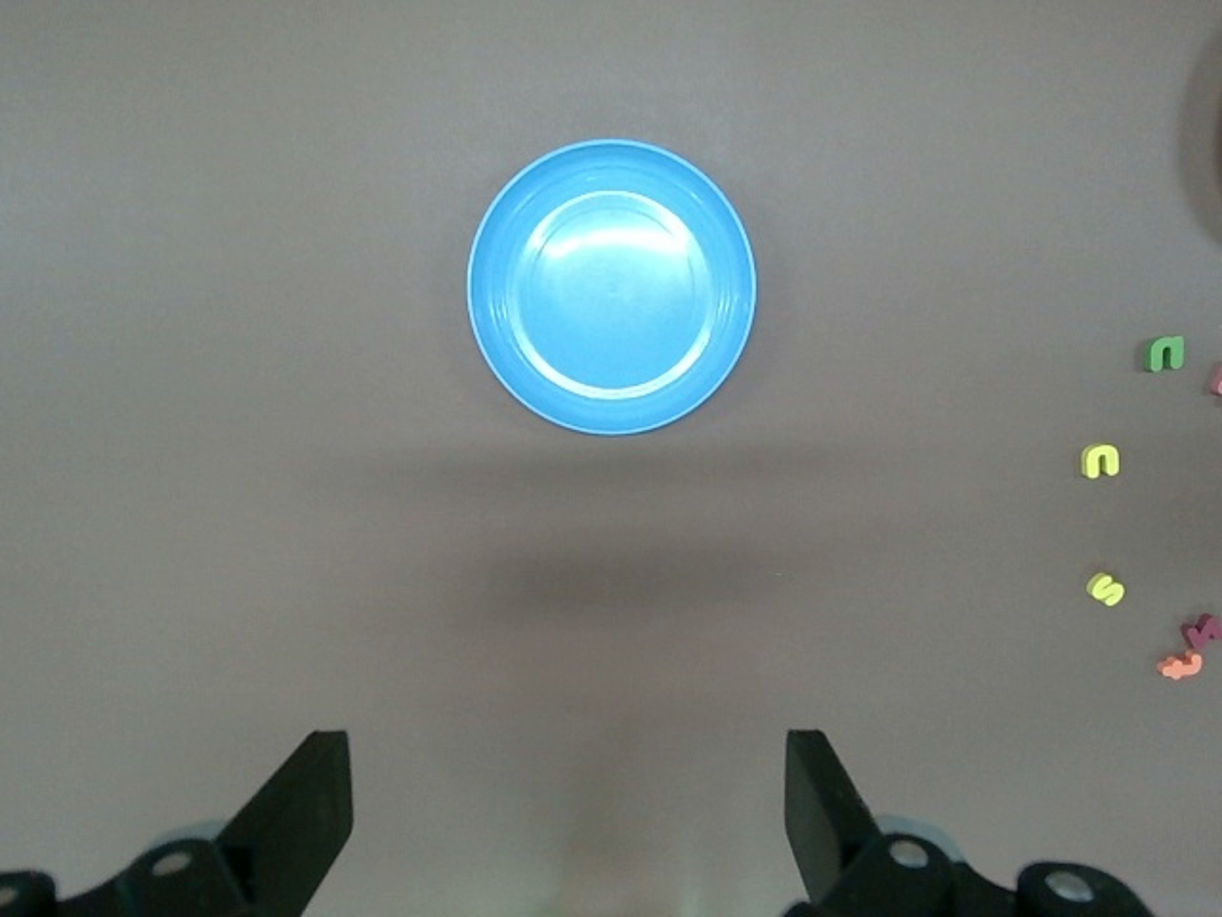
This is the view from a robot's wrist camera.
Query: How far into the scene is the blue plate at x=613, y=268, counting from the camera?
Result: Roughly 519 mm.
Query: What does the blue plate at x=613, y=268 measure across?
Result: Roughly 196 mm.
